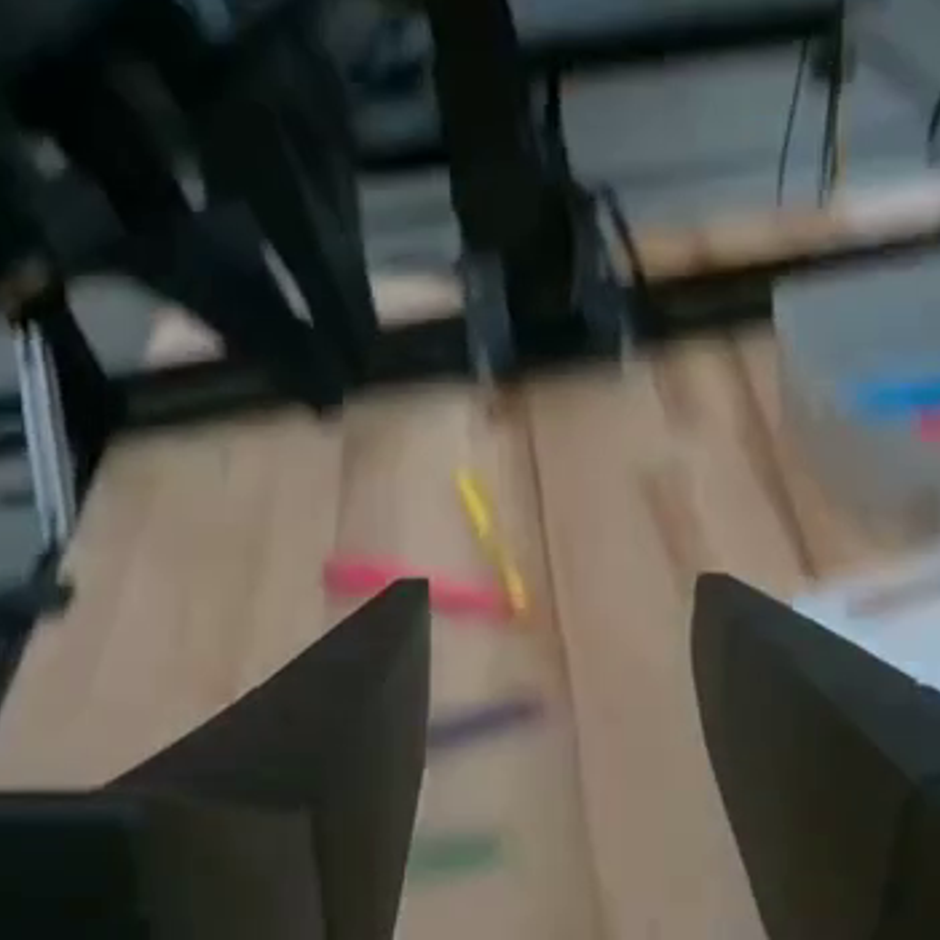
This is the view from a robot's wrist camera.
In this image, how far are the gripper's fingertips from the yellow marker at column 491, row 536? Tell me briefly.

Around 43.6 cm, I'd say.

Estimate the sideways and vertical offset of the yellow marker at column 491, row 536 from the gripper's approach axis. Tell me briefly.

The gripper should go 0.7 cm left and 17.9 cm down.

